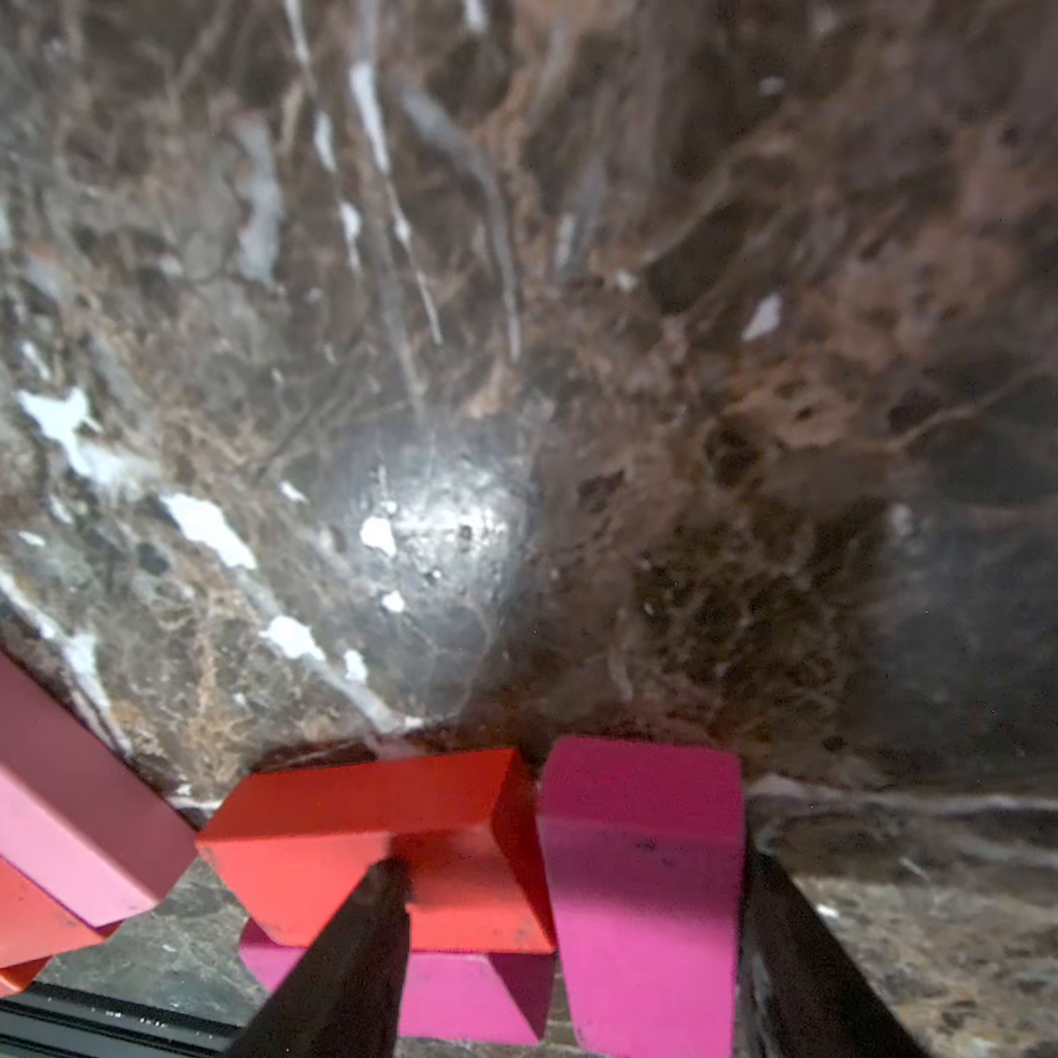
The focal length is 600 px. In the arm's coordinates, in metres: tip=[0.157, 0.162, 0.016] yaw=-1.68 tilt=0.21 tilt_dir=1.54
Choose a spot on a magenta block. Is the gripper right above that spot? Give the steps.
Magenta block: pixel (644, 881)
Spot straight below the gripper: (570, 882)
Error right in the picture ≈ 0.012 m
Error up in the picture ≈ 0.011 m
Picture right, in the arm's axes = (cos(yaw), sin(yaw)) = (cos(-1.68), sin(-1.68)) = (-0.109, -0.994)
Picture up, in the arm's axes = (-sin(yaw), cos(yaw)) = (0.994, -0.109)
Move = error right * picture right + error up * picture up = 0.012 * (-0.109, -0.994) + 0.011 * (0.994, -0.109) = (0.010, -0.013) m
New position = tip + move = (0.157, 0.162) + (0.010, -0.013) = (0.167, 0.149) m
Distance to move = sqrt(0.010^2 + (-0.013)^2) = 0.016 m
Lined up (within 0.02 m)? 0.016 < 0.02, so yes
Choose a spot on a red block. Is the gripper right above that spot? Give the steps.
Red block: pixel (369, 806)
Spot straight below the gripper: (570, 882)
Error right in the picture ≈ -0.033 m
Error up in the picture ≈ 0.008 m
Picture right, in the arm's axes = (cos(yaw), sin(yaw)) = (cos(-1.68), sin(-1.68)) = (-0.109, -0.994)
Picture up, in the arm's axes = (-sin(yaw), cos(yaw)) = (0.994, -0.109)
Move = error right * picture right + error up * picture up = -0.033 * (-0.109, -0.994) + 0.008 * (0.994, -0.109) = (0.012, 0.032) m
New position = tip + move = (0.157, 0.162) + (0.012, 0.032) = (0.169, 0.194) m
Distance to move = sqrt(0.012^2 + 0.032^2) = 0.034 m
Lined up (within 0.02 m)? 0.034 >= 0.02, so no
